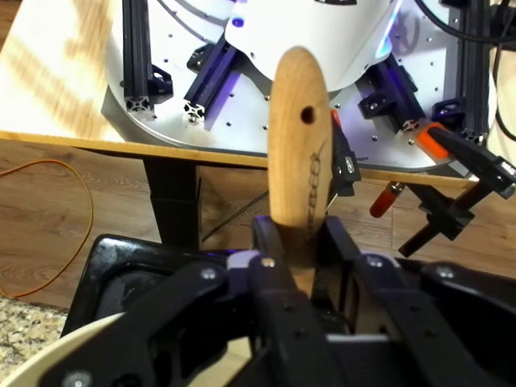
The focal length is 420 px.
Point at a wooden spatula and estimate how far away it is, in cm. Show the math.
Position in the image: (299, 129)
Edges: (268, 171), (330, 171)
Apparent span = 330 − 268 = 62 px
Physical span ≈ 2.3 cm
Distance from the camera = focal length × physical span ÷ apparent span = 420 × 2.3 ÷ 62 = 15.6 cm
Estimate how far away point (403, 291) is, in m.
0.106
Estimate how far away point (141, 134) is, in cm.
45.2
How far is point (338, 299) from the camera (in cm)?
14.4
